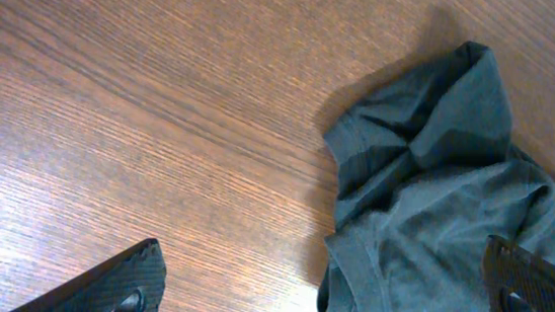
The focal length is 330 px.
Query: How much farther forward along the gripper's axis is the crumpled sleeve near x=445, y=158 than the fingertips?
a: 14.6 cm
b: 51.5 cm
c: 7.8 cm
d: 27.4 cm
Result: a
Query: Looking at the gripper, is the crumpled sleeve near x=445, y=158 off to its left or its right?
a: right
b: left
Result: a
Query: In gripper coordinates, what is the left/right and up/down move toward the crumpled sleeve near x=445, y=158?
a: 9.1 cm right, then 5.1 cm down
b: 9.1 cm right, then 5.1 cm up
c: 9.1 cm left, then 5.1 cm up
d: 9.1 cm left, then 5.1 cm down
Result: a
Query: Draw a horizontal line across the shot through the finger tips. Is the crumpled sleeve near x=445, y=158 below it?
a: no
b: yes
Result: a
